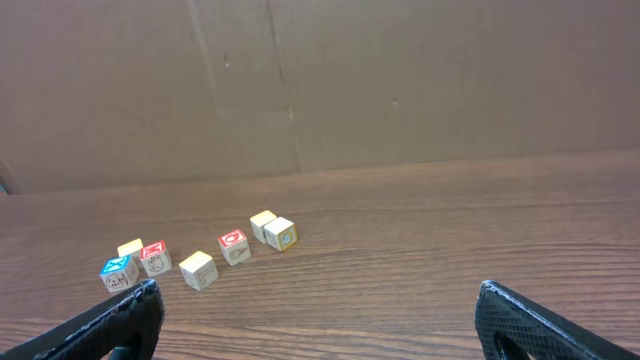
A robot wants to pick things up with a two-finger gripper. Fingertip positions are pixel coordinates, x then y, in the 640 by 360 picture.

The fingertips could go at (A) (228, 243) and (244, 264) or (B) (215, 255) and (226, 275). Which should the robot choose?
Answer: A

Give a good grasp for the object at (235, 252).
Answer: [[216, 261], [252, 242]]

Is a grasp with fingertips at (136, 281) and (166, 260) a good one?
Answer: No

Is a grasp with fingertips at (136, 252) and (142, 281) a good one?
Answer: Yes

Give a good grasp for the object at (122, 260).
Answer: [[122, 293], [178, 251]]

